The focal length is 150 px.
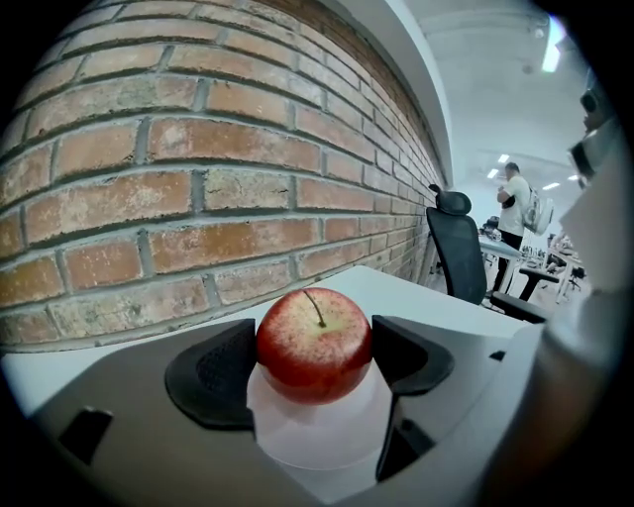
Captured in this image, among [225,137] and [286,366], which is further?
[225,137]

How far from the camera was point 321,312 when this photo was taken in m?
0.095

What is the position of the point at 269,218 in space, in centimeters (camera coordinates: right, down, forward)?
(-6.1, -4.3, 18.6)

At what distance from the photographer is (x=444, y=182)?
1765 millimetres

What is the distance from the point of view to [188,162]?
0.109 metres

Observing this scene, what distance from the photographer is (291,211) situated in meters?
0.206

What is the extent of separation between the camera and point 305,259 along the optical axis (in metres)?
0.244

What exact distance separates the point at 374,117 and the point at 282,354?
484 mm

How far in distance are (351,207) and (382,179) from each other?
0.543ft

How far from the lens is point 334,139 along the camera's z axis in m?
0.225

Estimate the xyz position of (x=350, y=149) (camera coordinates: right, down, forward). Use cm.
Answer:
(6.6, -20.1, 25.6)

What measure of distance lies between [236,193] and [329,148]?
6.77 inches

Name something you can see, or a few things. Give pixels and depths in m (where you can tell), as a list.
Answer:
- apple (315,338): 0.082 m
- white plate (319,447)

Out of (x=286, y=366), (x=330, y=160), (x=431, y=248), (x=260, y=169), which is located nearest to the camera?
(x=286, y=366)

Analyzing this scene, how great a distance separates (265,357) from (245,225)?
142 mm

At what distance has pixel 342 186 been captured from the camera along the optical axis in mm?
264

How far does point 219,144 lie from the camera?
123 mm

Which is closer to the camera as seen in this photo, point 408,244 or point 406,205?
point 406,205
